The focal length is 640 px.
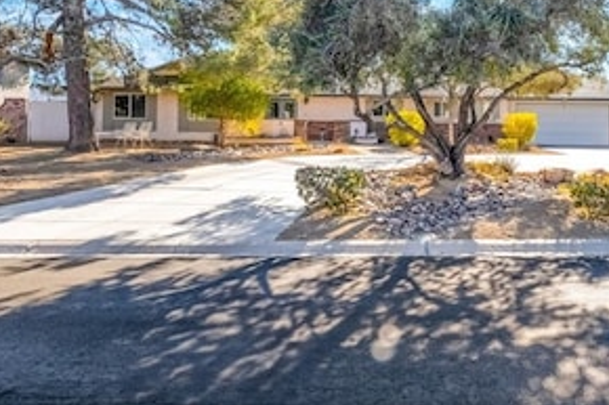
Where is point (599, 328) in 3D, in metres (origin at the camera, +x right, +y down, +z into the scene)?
(2.43, 1.03, 5.17)

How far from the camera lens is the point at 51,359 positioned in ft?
16.8

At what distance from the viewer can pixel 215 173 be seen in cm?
1767

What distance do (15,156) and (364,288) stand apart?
60.7 feet

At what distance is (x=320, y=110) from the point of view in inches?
1343

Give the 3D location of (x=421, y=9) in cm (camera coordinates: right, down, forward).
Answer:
(198, -328, 1041)

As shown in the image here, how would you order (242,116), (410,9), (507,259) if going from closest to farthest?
(507,259) < (410,9) < (242,116)

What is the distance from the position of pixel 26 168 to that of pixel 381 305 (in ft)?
48.9

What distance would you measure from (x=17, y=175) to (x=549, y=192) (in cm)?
1283

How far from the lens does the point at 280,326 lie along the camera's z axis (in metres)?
5.62

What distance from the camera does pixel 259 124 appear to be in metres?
31.1

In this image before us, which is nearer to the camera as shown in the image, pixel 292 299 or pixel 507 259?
pixel 292 299

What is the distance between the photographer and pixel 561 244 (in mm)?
8221

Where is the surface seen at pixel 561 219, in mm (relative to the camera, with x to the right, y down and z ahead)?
(3920, 255, 9437)

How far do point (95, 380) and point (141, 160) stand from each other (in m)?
16.8

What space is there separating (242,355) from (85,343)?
4.29 feet

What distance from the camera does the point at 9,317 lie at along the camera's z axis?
6.24 m

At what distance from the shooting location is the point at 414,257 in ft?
26.5

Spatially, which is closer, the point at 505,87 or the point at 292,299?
the point at 292,299

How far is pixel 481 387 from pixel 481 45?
23.1ft

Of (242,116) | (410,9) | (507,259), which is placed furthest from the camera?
(242,116)

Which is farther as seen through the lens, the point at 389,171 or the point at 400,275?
the point at 389,171

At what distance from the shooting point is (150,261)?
8382 millimetres
